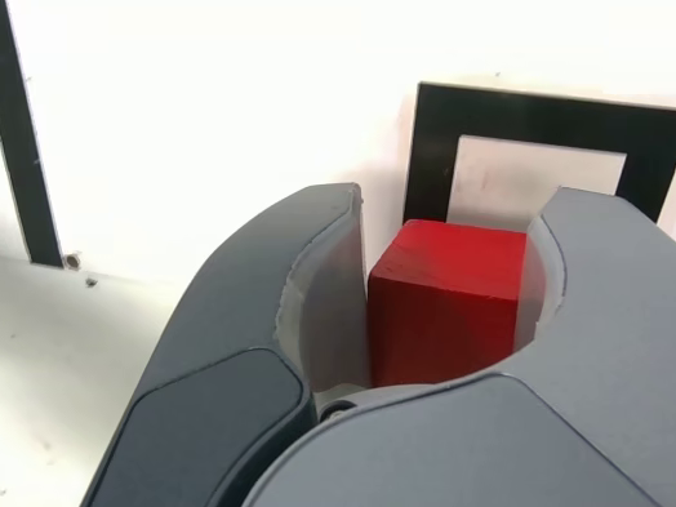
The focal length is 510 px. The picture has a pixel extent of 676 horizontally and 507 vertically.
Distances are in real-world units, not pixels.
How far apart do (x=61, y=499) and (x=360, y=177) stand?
1.058ft

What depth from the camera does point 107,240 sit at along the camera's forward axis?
0.25 m

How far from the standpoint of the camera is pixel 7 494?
0.37 meters

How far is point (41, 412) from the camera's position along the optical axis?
321mm

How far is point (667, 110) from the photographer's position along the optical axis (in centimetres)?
17.1

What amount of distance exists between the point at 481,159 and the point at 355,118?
5.2 centimetres

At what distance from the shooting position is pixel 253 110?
0.20 meters

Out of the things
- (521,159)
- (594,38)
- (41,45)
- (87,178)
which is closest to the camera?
(594,38)

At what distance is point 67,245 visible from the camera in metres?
0.26

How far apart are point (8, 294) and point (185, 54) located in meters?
0.18

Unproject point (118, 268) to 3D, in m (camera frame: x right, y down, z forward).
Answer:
(-0.110, 0.008, 0.257)

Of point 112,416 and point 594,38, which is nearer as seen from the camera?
point 594,38

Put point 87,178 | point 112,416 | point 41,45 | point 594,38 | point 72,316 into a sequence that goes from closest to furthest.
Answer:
1. point 594,38
2. point 41,45
3. point 87,178
4. point 72,316
5. point 112,416

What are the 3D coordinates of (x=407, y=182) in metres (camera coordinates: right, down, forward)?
(0.028, -0.029, 0.204)

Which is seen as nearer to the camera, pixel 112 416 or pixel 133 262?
pixel 133 262

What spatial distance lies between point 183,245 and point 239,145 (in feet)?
0.20

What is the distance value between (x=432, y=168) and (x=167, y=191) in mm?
120

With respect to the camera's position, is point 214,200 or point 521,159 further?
point 214,200

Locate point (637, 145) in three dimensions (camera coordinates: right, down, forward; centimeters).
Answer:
(11.0, -4.0, 17.8)

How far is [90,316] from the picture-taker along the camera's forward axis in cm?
27.5

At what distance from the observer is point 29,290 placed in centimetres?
27.7

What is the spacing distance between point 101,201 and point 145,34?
0.272 ft

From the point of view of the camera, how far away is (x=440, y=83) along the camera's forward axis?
18.4cm
